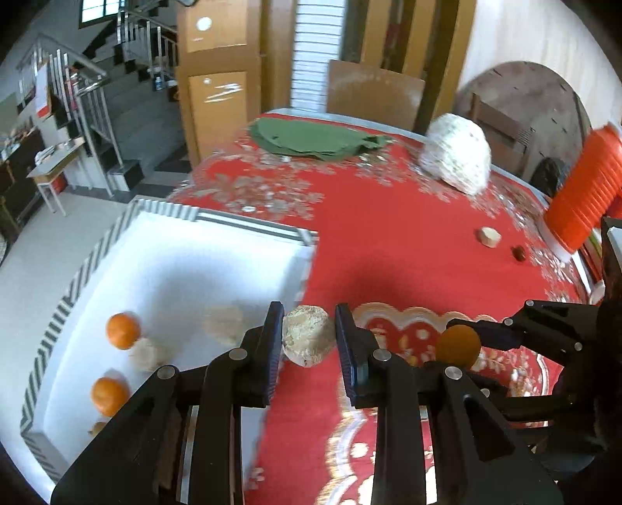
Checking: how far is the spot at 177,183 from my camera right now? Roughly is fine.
Close to 1.57 m.
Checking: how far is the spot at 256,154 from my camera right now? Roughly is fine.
Close to 0.37 m.
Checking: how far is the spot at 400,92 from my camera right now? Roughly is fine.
Close to 0.75 m.
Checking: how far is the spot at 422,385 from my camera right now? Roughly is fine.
Close to 0.06 m.
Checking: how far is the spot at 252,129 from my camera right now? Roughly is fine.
Close to 0.42 m.
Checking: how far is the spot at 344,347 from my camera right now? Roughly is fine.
Close to 0.09 m.
